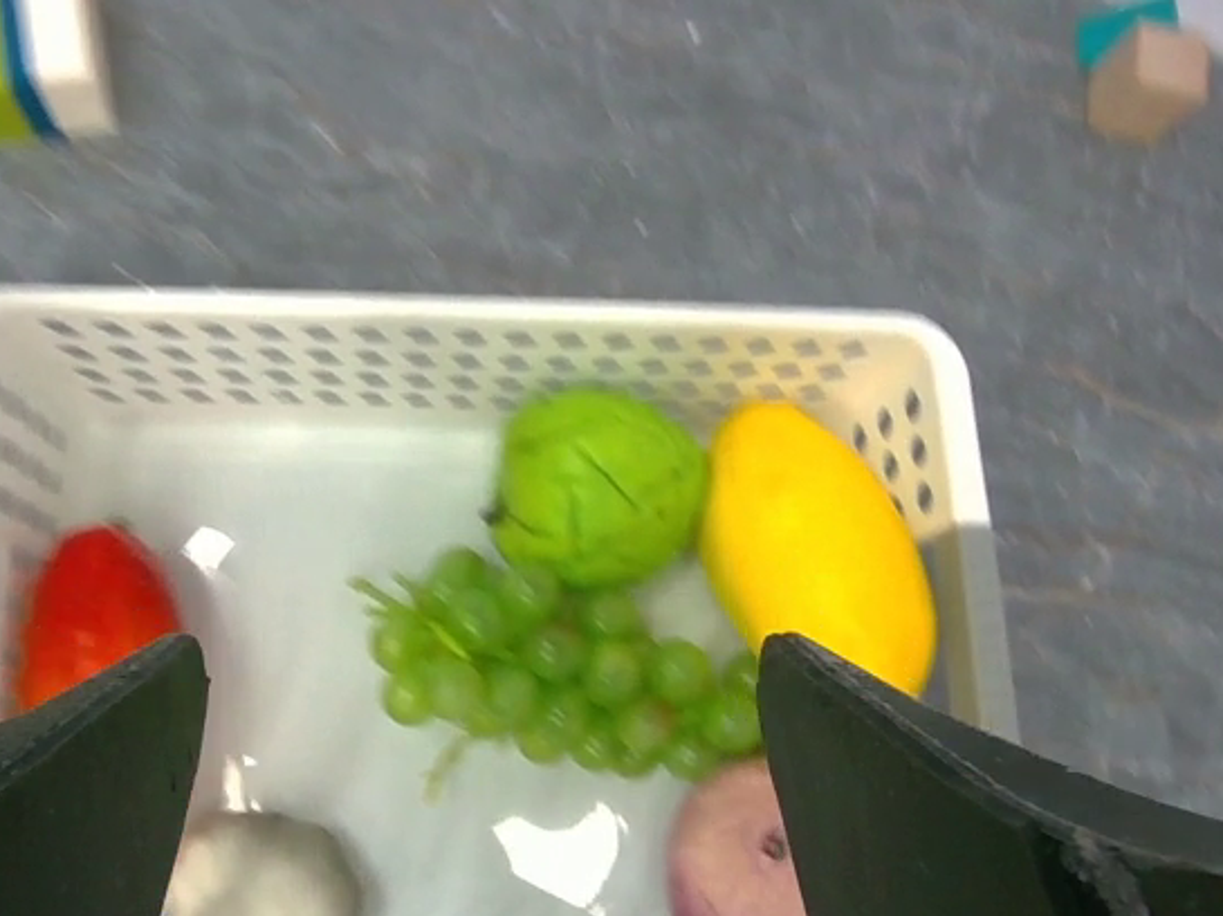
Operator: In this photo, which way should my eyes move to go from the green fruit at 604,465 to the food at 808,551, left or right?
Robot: Right.
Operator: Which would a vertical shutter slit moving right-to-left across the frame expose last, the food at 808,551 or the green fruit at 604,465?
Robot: The green fruit.
